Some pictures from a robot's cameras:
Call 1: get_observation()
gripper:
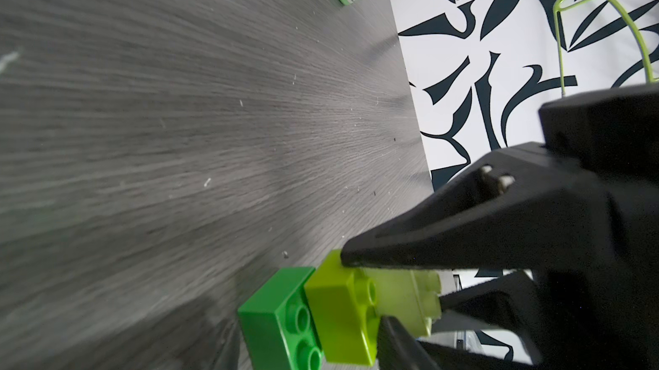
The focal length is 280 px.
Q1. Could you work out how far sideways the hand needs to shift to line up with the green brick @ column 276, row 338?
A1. left: 0.009 m

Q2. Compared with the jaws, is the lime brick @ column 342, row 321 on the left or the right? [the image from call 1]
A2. right

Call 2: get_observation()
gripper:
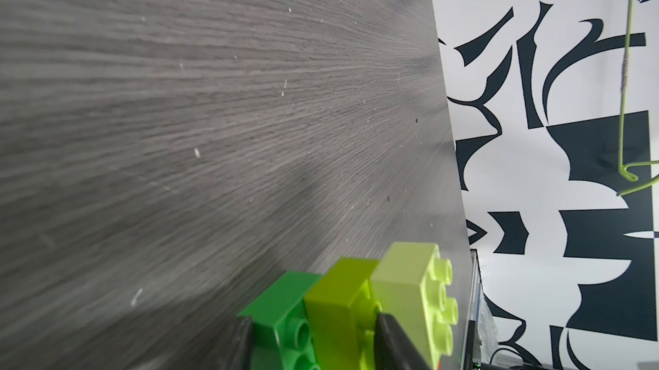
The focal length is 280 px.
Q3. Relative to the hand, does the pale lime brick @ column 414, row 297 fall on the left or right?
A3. right

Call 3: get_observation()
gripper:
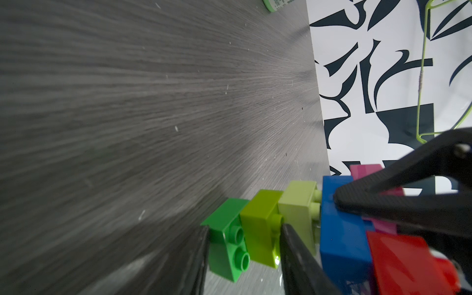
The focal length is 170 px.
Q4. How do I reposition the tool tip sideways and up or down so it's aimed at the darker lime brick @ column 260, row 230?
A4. right: 0.011 m, then up: 0.014 m

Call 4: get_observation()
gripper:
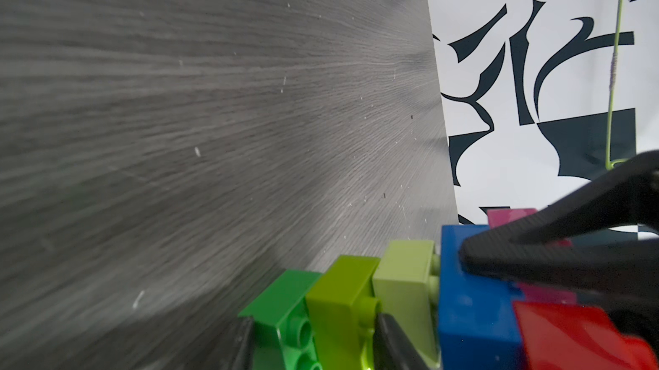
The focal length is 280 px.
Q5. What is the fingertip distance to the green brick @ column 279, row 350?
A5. approximately 0.017 m

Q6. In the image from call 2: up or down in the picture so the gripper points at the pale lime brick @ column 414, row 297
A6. up

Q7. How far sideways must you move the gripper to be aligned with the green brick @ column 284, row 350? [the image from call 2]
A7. left: 0.006 m

